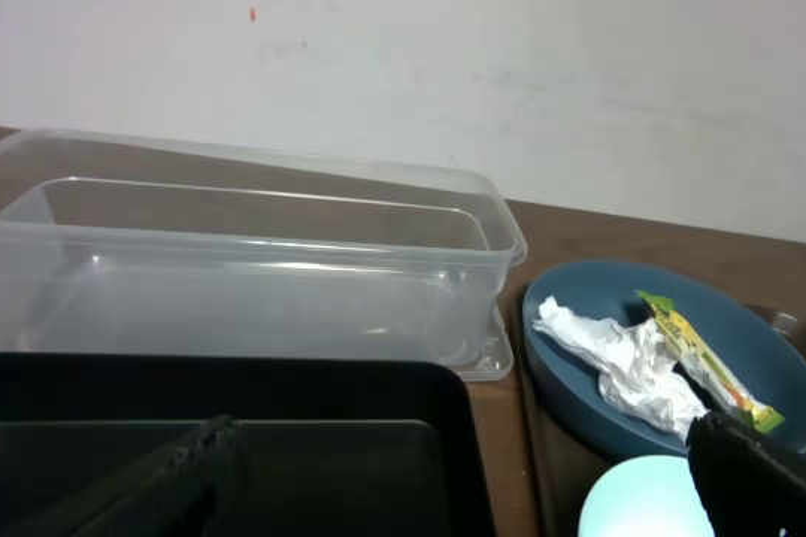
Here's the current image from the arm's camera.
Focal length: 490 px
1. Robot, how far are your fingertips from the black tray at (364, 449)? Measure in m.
about 0.199 m
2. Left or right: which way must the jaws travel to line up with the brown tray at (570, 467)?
right
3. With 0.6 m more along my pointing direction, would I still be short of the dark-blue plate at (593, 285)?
nope
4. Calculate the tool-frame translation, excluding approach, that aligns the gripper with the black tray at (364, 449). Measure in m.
left: 0.057 m / down: 0.140 m
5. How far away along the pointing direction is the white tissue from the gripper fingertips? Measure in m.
about 0.179 m
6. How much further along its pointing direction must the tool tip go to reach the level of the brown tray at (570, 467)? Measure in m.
about 0.136 m
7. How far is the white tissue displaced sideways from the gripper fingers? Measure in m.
right: 0.117 m
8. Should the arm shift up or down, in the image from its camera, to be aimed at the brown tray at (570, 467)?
down
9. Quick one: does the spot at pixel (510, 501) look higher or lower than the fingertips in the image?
lower
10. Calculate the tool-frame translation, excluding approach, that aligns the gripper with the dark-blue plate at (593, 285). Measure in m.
right: 0.107 m / down: 0.119 m
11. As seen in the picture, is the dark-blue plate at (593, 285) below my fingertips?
nope
